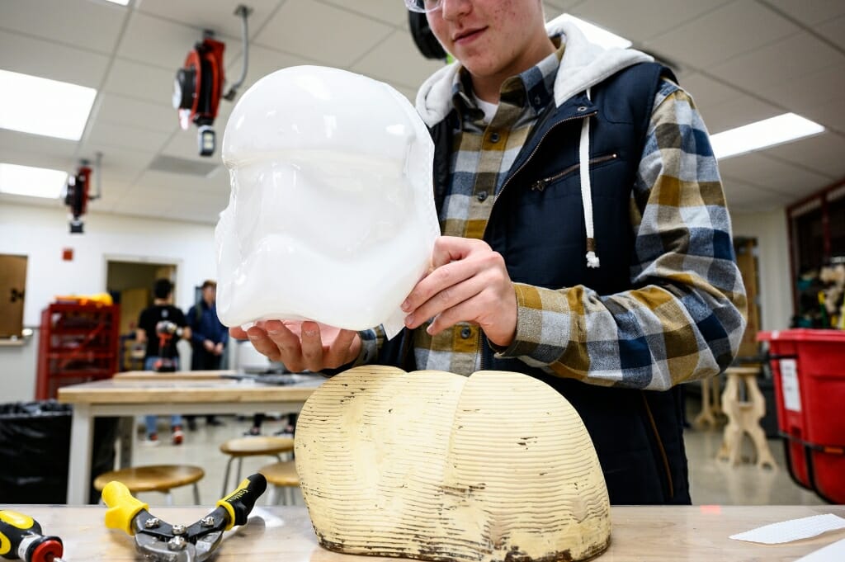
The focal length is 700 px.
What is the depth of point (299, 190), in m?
0.746
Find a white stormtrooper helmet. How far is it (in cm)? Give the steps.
Position in the image: (323, 203)
Opposite edges: (311, 319), (337, 68)
Size in the image = sqrt((337 - 311)**2 + (319 - 68)**2) = 252 px
True size ~ 27.1 cm
Depth = focal length * true size / size in the image = 700 * 27.1 / 252 = 75.3 cm
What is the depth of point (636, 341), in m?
0.864
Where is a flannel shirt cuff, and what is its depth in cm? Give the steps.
Position in the image: (538, 325)
Opposite edges: (531, 364), (546, 289)
Size in the image = sqrt((546 - 531)**2 + (364 - 289)**2) = 76 px
True size ~ 9.0 cm
Depth = focal length * true size / size in the image = 700 * 9.0 / 76 = 82.9 cm
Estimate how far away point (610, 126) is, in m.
0.982
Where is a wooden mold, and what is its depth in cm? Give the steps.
Position in the image: (450, 467)
Opposite edges: (295, 445), (606, 493)
Size in the image = sqrt((606 - 295)**2 + (493 - 445)**2) = 315 px
True size ~ 34.2 cm
Depth = focal length * true size / size in the image = 700 * 34.2 / 315 = 76.0 cm
